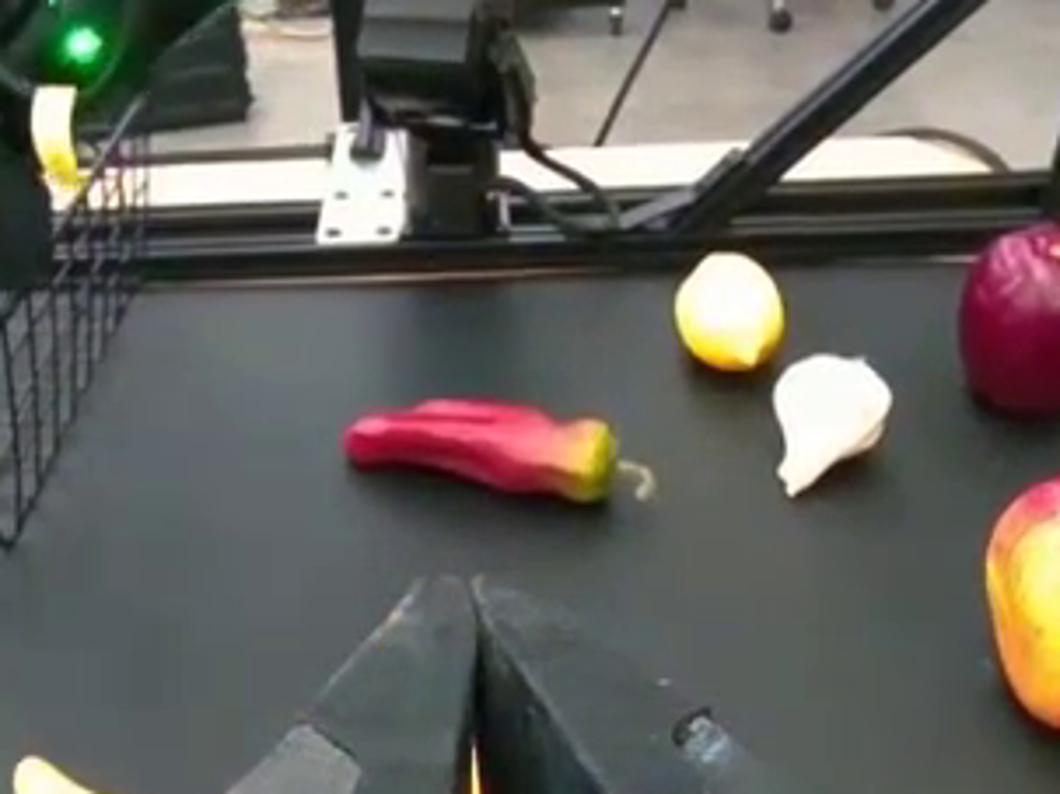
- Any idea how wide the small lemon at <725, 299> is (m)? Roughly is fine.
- Close to 0.05 meters.
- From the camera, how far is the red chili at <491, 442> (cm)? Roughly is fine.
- 50 centimeters.
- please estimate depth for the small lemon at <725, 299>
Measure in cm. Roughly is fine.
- The camera is 56 centimeters from the small lemon at <725, 299>.
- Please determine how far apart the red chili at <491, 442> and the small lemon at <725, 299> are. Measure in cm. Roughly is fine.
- Estimated: 15 centimeters.
